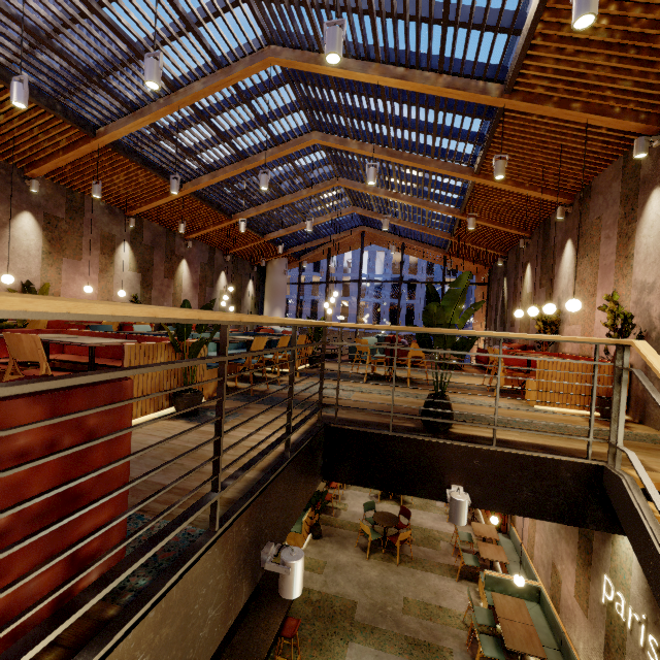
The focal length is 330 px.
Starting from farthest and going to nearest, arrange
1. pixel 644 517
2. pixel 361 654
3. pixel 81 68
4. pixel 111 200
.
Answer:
pixel 111 200
pixel 361 654
pixel 81 68
pixel 644 517

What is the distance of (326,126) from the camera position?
28.1ft

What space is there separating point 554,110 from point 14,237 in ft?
35.6

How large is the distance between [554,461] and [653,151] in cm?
485

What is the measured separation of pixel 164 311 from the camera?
1.21 meters

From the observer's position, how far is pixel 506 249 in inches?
475

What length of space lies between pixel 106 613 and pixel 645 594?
6.32m

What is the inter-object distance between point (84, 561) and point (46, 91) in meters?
8.20

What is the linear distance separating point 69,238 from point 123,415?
994 cm

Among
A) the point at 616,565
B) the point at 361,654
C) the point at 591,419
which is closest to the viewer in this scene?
the point at 591,419

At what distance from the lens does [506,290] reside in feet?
39.7

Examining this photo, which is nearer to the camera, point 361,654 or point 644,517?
point 644,517

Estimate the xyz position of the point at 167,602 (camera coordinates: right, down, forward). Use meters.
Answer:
(-0.65, 1.09, 1.32)

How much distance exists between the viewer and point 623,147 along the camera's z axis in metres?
5.30

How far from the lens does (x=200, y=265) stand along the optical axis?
45.4 feet

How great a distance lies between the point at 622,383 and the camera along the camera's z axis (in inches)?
112

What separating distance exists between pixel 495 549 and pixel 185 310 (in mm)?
10443

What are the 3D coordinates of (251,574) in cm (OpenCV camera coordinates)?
(-49, 152, 205)

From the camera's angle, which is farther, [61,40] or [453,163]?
[453,163]

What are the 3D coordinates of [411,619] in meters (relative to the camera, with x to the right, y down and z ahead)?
(1.79, 6.32, 7.21)

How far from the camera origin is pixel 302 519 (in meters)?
9.28

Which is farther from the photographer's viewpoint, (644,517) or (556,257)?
(556,257)

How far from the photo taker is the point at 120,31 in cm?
525
